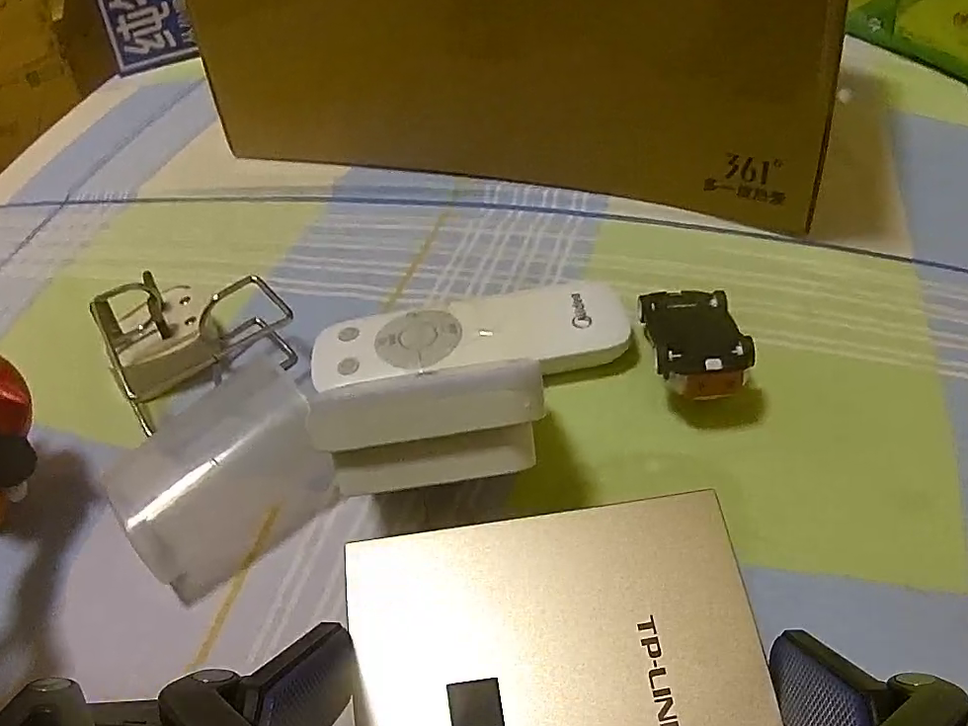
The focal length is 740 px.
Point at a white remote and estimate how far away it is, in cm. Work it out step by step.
Location: (578, 324)
Edge pixels: (312, 367), (628, 318)
Apparent size = √((628 − 312)² + (367 − 318)²) = 320 px
Actual size ≈ 11.4 cm
Distance from the camera = focal length × actual size ÷ apparent size = 740 × 11.4 ÷ 320 = 26.4 cm
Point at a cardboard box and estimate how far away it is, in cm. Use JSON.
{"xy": [601, 35], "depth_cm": 26.5}
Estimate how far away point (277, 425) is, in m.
0.220
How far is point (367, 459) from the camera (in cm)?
18.7
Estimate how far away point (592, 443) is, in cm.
24.1
